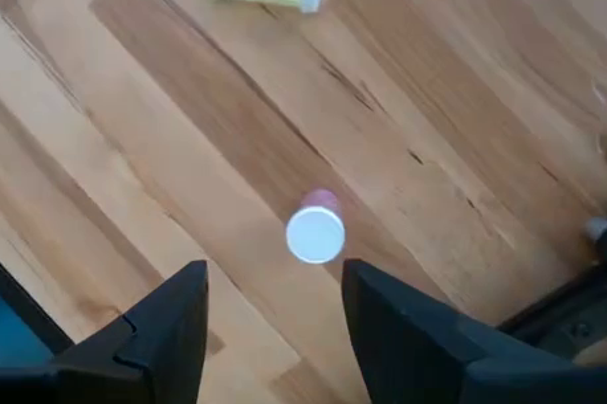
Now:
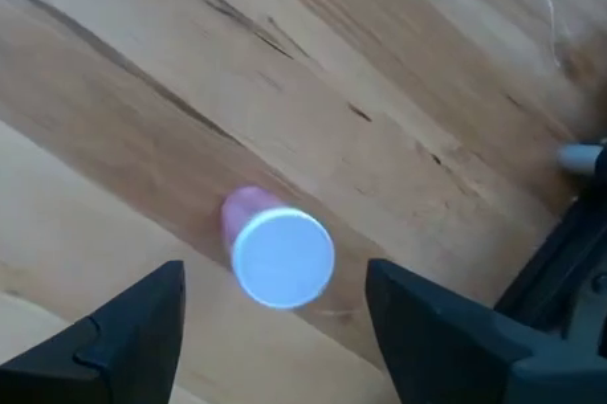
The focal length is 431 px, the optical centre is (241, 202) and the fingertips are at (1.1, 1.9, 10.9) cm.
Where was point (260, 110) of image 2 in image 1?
[344, 142]
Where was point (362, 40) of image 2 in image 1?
[429, 107]
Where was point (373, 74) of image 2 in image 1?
[432, 132]
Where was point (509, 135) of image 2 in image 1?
[540, 199]
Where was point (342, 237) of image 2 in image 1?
[383, 240]
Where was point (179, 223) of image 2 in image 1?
[276, 202]
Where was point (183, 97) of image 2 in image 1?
[296, 124]
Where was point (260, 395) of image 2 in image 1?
[299, 325]
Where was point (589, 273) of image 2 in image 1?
[571, 319]
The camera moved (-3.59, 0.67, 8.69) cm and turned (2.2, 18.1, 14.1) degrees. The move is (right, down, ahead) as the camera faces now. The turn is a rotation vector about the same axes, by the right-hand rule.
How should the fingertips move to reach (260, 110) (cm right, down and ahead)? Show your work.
Match in image 1: (344, 142)
Lens distortion: small
Corrected for the turn = (344, 142) rotated by (-2.2, -18.1, -14.1) degrees = (192, 154)
Shift in x = 192 - 260 = -68 px
Pixels from centre = 192 - 241 = -49 px
Depth = (focal length · move right - pixels from centre · move ahead) / shift = (431 · (-3.59) - (-49) · 8.69) / (-68) = (-1547.29 - (-425.81)) / (-68) = -1121.48 / (-68) = 16.5 cm
Right of the camera = (x - centre x) · depth / focal length = (260 - 241) · 16.5 / 431 = 0.7 cm
Down from the camera = (y - centre y) · depth / focal length = (110 - 202) · 16.5 / 431 = -3.5 cm
Offset = (right, down, depth) - fingertips = (0.7, -3.5, 16.5) - (1.1, 1.9, 10.9) = (-0.4, -5.4, 5.6) cm
Would closing now pinch that exact spot? no
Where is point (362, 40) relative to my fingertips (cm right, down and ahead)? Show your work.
Match in image 1: (429, 107)
Lens distortion: small
Corrected for the turn = (429, 107) rotated by (-2.2, -18.1, -14.1) degrees = (259, 107)
Shift in x = 259 - 362 = -103 px
Pixels from centre = 259 - 241 = 18 px
Depth = (focal length · move right - pixels from centre · move ahead) / shift = (431 · (-3.59) - 18 · 8.69) / (-103) = (-1547.29 - 156.42) / (-103) = -1703.71 / (-103) = 16.5 cm
Right of the camera = (x - centre x) · depth / focal length = (362 - 241) · 16.5 / 431 = 4.6 cm
Down from the camera = (y - centre y) · depth / focal length = (40 - 202) · 16.5 / 431 = -6.2 cm
Offset = (right, down, depth) - fingertips = (4.6, -6.2, 16.5) - (1.1, 1.9, 10.9) = (3.5, -8.1, 5.6) cm
Would closing now pinch that exact spot? no
